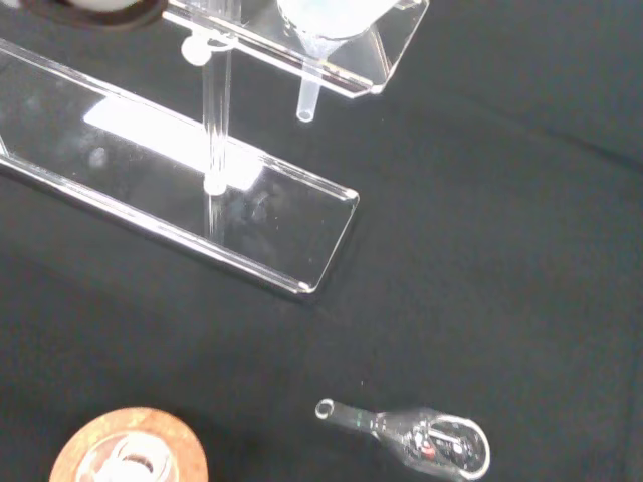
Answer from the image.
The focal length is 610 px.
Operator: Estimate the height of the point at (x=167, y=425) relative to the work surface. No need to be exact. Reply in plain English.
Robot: It's 0.03 metres up.
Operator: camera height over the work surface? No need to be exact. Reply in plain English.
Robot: The camera is at 0.38 metres.
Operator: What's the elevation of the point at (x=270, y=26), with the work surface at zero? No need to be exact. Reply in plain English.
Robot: Its height is 0.19 metres.
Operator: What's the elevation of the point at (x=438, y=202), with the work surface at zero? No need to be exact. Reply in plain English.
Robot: Its height is 0.00 metres.
